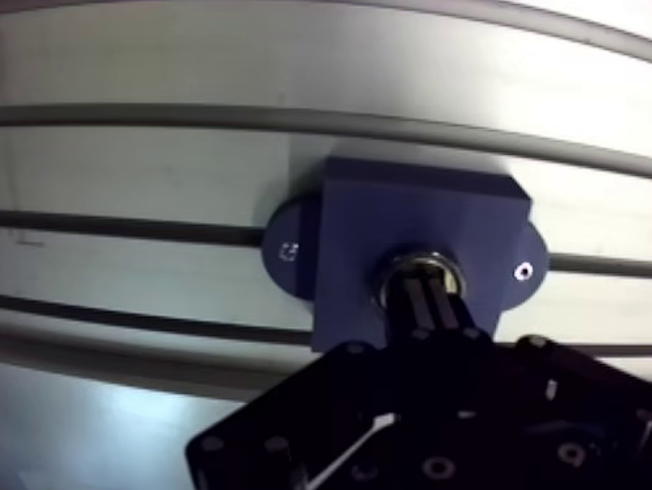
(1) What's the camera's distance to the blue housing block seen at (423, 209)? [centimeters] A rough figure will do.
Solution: 17 centimeters
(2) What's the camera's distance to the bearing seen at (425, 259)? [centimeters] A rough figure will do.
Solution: 17 centimeters
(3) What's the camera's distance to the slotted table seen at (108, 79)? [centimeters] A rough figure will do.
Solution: 18 centimeters
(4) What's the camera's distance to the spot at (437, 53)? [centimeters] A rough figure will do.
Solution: 17 centimeters
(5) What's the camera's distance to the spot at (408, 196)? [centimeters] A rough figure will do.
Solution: 17 centimeters
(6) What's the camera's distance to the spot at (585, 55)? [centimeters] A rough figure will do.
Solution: 16 centimeters
